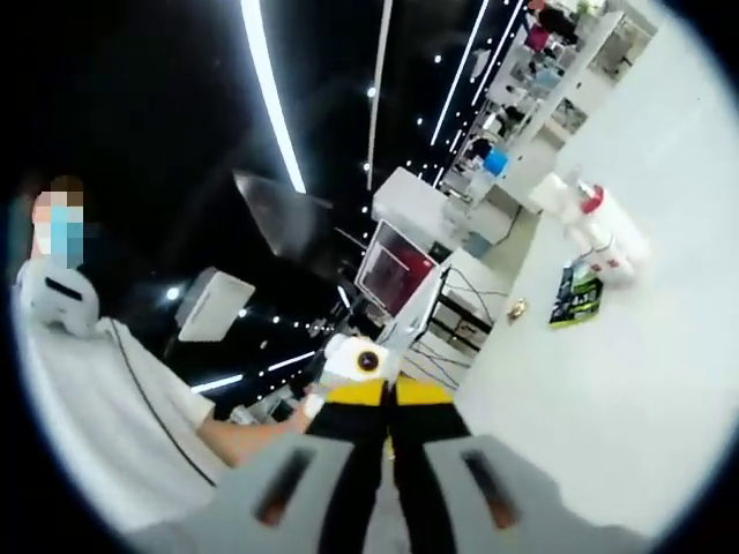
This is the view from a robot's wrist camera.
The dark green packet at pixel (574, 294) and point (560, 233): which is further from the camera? Point (560, 233).
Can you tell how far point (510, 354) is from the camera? 41.3 centimetres.
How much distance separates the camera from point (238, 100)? 131.8 centimetres.
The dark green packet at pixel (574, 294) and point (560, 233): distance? 25.2 centimetres.
